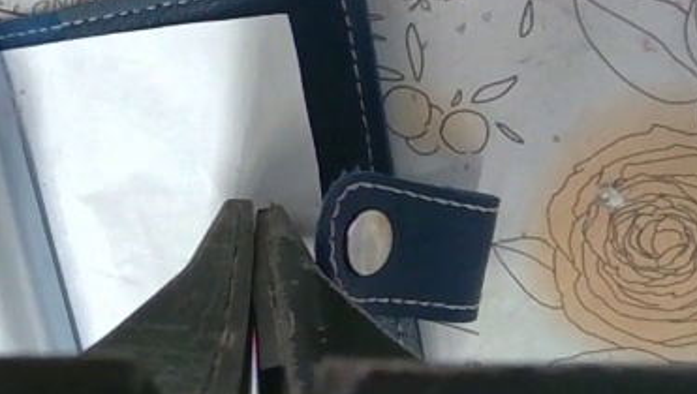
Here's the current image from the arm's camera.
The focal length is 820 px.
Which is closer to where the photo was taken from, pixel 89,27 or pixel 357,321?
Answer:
pixel 357,321
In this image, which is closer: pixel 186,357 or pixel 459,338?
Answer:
pixel 186,357
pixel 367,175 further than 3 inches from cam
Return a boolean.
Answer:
true
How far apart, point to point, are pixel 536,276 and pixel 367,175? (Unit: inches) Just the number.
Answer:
1.4
